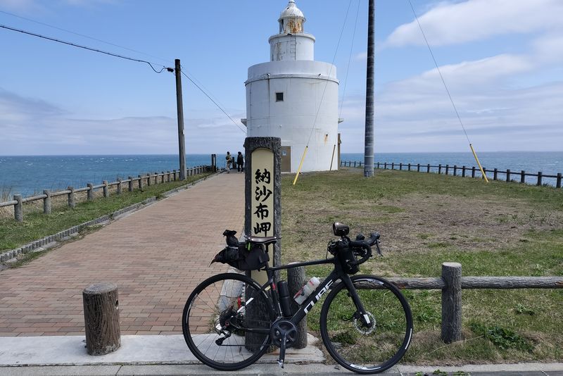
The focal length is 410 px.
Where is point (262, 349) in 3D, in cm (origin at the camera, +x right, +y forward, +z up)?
(-16, 349, -136)

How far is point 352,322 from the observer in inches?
147

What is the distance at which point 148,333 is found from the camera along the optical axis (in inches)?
168

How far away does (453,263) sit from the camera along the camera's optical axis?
381 centimetres

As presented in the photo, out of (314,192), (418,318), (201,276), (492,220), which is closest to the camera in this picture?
(418,318)

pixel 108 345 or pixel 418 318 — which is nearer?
pixel 108 345

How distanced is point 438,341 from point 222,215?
9001mm

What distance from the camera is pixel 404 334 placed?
153 inches

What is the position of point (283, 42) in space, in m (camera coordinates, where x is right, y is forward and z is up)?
(0.13, 29.77, 10.45)

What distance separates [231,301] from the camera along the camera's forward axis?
3.83 meters

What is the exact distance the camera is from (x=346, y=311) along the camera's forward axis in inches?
154

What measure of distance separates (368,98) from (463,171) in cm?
966

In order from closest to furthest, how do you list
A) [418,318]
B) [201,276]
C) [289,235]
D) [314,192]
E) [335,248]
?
[335,248] < [418,318] < [201,276] < [289,235] < [314,192]

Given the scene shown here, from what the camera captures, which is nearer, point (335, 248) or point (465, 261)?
point (335, 248)

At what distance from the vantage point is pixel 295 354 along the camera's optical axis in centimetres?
372

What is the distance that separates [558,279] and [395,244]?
446cm

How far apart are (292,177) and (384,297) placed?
22.9m

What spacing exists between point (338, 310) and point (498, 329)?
1.62 m

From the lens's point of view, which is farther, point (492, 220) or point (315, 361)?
point (492, 220)

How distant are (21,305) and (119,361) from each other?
2.33 meters

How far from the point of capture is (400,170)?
38.0 meters

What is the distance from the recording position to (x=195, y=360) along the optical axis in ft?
11.9

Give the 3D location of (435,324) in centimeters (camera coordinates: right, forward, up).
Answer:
(162, 436, -144)
